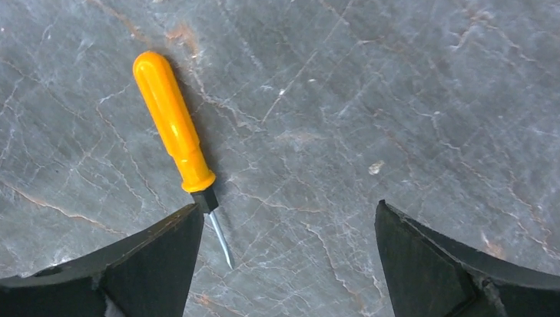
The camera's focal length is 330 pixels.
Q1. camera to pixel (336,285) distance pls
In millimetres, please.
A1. 240mm.

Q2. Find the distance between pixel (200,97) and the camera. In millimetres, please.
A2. 177mm.

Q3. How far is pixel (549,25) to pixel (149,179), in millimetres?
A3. 228mm.

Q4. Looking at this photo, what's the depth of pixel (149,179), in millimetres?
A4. 200mm.

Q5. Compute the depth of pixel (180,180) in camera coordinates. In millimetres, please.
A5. 200mm.

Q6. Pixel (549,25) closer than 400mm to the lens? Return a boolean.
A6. True

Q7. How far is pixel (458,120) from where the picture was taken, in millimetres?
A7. 182mm.

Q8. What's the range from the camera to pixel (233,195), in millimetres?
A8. 205mm.

